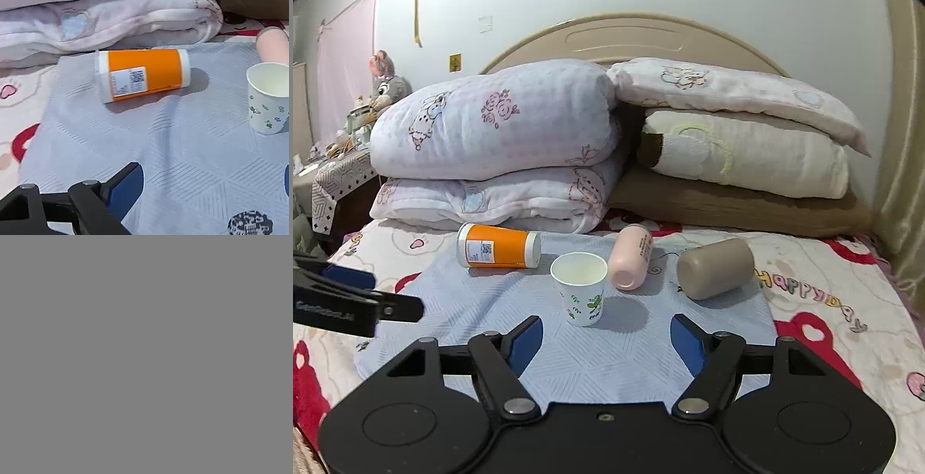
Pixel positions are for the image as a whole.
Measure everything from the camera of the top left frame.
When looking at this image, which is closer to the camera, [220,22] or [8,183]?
[8,183]

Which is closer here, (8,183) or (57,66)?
(8,183)

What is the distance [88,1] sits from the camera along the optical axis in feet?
1.666

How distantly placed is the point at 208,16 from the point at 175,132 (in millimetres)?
250

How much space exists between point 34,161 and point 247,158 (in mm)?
302

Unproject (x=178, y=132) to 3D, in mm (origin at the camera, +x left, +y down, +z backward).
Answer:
(-46, 20, -398)

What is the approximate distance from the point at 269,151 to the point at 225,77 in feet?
0.524

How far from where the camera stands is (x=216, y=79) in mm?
464

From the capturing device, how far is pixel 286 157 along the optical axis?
34.2 cm

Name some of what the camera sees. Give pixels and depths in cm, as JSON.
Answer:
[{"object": "pale blue cloth", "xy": [199, 155], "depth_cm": 36.7}, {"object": "orange bottle", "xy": [142, 80], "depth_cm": 41.0}]

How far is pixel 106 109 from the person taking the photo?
1.479ft

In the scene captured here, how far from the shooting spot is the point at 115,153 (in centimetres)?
38.9

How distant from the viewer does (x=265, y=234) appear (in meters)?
0.279

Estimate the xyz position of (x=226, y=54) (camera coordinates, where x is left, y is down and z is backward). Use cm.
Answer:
(-14.8, -11.5, -50.3)

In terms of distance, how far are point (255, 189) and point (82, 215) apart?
287 millimetres

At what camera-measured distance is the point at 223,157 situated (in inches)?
14.19

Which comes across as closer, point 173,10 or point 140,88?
point 140,88

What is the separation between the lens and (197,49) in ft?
1.675
